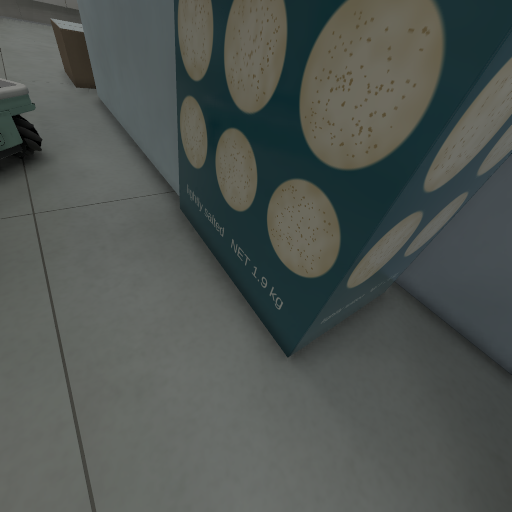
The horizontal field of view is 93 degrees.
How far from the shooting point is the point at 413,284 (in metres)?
0.515

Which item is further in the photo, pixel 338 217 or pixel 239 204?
pixel 239 204

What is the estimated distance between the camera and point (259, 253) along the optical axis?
35.2 cm

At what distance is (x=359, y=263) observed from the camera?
9.54 inches

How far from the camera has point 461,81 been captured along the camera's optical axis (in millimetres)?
133

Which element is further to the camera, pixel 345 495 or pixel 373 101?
pixel 345 495

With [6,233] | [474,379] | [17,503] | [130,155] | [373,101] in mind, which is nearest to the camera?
[373,101]

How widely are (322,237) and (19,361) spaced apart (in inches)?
15.70

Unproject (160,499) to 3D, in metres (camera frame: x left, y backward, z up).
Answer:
(0.096, -0.240, -0.244)

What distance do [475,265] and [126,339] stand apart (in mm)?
586

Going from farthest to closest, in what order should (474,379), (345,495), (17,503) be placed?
(474,379), (345,495), (17,503)

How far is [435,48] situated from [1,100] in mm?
757

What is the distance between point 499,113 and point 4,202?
2.516ft

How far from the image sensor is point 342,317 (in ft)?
1.361

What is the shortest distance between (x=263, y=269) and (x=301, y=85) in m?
0.225

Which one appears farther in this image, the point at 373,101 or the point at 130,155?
the point at 130,155

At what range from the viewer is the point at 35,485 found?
0.759 ft

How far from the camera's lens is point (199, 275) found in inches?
17.85

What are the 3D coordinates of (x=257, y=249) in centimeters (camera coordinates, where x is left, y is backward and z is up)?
(-0.2, -35.3, 1.0)

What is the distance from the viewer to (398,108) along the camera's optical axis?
0.160 meters

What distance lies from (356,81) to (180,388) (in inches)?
14.73

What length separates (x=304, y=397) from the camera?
33.5cm

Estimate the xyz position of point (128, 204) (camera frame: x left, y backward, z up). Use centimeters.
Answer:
(30.0, -56.4, 12.1)
